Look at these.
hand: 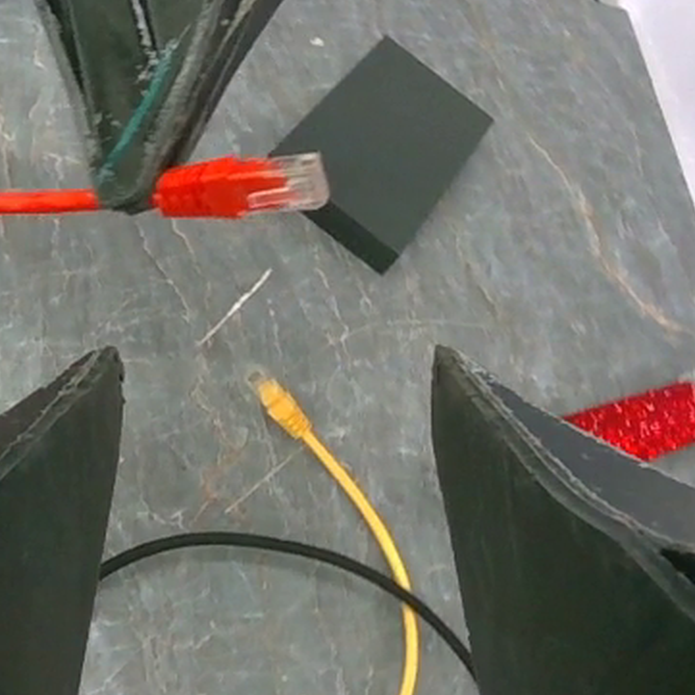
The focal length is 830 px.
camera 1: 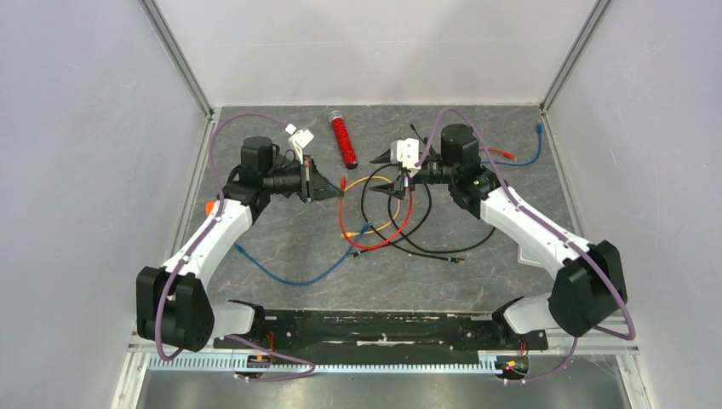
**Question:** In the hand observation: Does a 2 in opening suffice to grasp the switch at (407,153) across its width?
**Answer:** Nope

